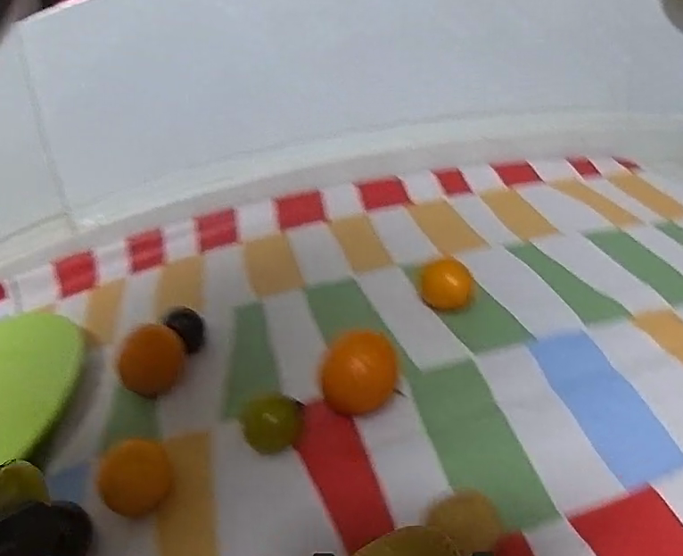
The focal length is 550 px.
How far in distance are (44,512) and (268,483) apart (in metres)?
0.105

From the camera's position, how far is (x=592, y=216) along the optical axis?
1.418ft

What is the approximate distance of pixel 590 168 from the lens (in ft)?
1.720

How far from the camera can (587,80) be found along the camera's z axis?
527 millimetres

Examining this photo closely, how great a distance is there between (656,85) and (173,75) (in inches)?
20.12

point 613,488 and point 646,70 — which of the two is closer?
point 613,488

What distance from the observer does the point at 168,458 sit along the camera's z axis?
0.825 feet

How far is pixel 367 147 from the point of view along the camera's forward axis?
1.654 feet

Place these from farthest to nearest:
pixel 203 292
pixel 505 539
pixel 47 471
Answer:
pixel 203 292 → pixel 47 471 → pixel 505 539

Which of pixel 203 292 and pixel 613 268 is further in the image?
pixel 203 292

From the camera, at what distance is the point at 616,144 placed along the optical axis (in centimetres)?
54.9

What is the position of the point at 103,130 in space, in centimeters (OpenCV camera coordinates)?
(-20.7, -13.9, 44.4)

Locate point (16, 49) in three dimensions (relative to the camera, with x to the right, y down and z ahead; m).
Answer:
(-0.277, -0.215, 0.386)

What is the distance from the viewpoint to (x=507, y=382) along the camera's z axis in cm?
26.4

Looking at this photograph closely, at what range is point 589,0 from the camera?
484mm

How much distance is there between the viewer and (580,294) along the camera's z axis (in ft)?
1.074

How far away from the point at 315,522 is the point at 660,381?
0.188 m

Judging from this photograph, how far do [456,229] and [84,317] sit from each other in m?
0.301

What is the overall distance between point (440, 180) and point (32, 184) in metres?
0.375

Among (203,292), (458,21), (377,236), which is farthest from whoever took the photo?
(458,21)

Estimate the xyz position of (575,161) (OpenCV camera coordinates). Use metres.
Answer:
(0.237, -0.133, 0.535)

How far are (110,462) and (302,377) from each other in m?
0.113

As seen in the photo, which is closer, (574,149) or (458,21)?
(458,21)
